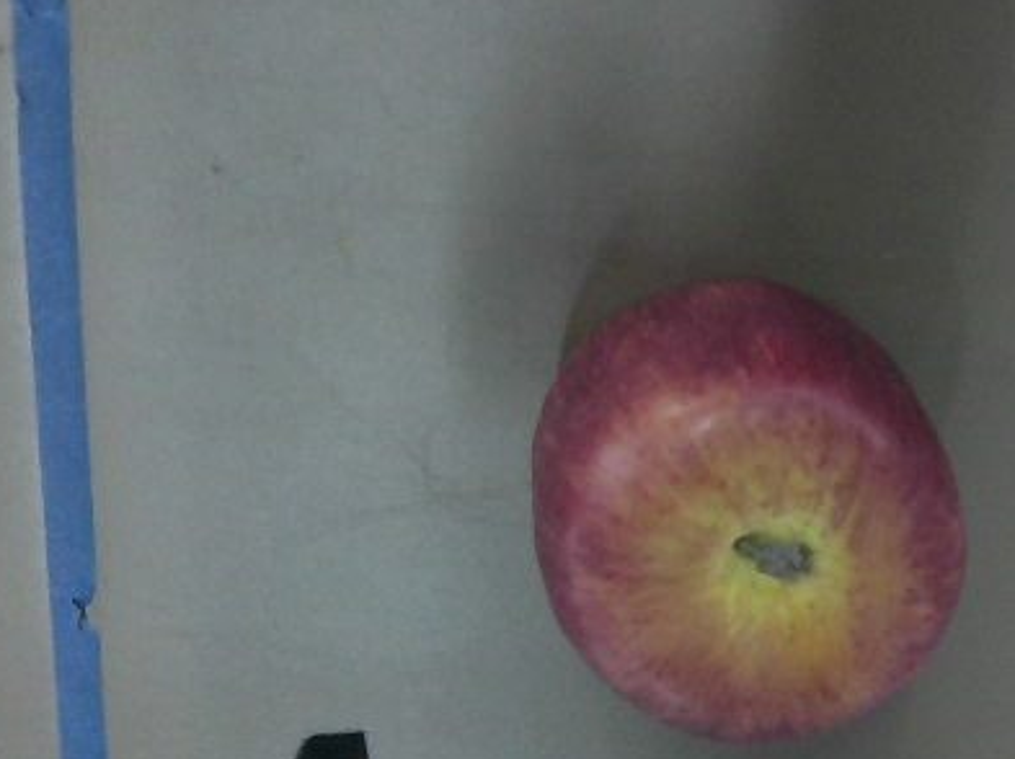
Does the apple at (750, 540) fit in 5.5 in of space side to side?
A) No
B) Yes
B
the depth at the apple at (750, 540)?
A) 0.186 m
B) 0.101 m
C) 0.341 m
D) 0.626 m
A
